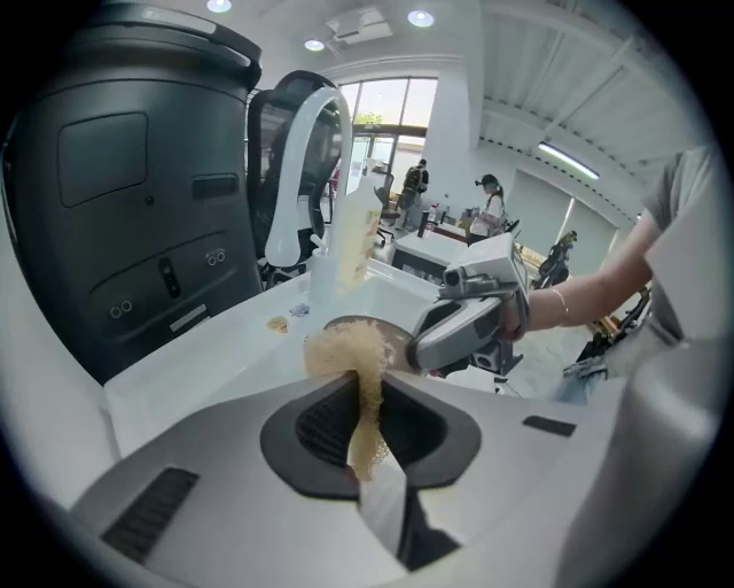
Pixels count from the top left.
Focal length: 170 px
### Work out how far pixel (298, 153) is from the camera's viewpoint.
~10.6 centimeters

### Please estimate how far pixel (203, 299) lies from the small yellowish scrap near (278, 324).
~22.2 centimeters

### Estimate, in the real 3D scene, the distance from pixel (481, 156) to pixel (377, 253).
~337.1 centimeters

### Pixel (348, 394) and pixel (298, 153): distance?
~16.7 centimeters

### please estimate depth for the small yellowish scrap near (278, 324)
~30.5 centimeters

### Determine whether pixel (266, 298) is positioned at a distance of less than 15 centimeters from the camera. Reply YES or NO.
NO

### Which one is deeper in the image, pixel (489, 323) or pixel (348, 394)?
pixel (489, 323)

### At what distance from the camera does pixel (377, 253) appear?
~242.9 centimeters

